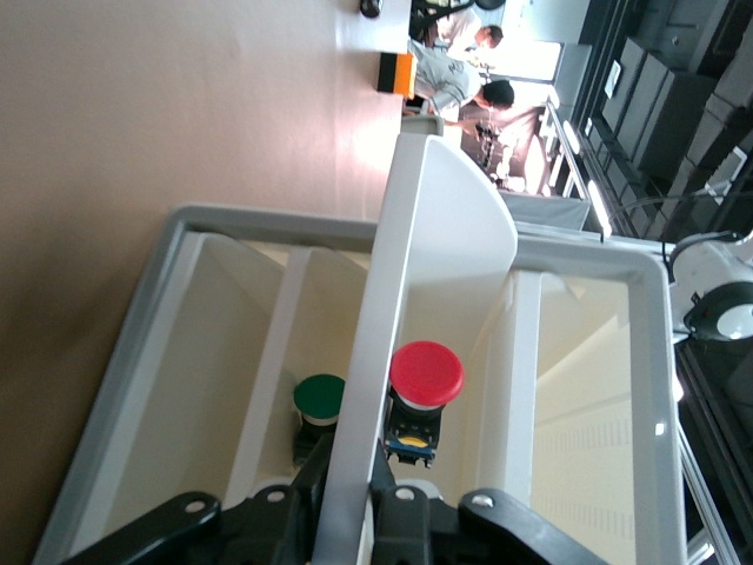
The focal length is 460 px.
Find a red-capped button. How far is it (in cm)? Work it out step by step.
Position in the image: (427, 376)
Endpoints: (427, 341), (427, 406)
Apparent span = 406 − 341 = 65 px
True span ≈ 2.5 cm
Distance = focal length × true span ÷ apparent span = 460 × 2.5 ÷ 65 = 17.7 cm
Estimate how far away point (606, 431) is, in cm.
26.7
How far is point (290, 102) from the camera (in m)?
0.457
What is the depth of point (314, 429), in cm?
30.8
